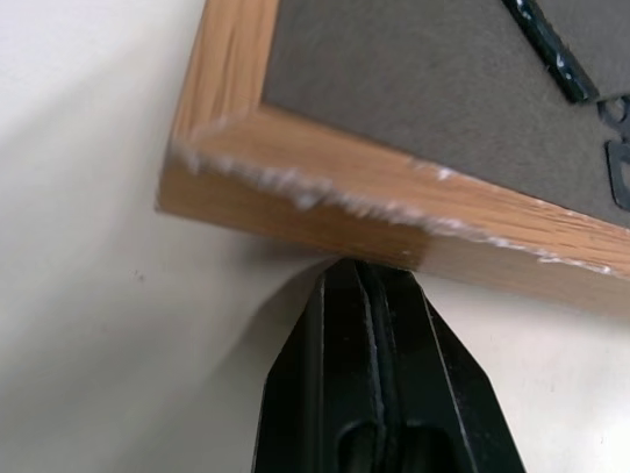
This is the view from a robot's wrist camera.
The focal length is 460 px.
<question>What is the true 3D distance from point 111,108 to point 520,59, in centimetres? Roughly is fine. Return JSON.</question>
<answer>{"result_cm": 9}</answer>
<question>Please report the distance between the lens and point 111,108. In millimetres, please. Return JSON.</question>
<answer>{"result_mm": 104}</answer>
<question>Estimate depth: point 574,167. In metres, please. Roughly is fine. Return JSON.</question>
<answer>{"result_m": 0.08}</answer>
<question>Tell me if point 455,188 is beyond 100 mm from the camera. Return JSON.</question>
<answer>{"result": false}</answer>
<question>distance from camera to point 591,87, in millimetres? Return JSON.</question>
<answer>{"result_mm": 88}</answer>
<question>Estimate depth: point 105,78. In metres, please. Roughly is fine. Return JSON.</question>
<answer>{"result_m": 0.11}</answer>
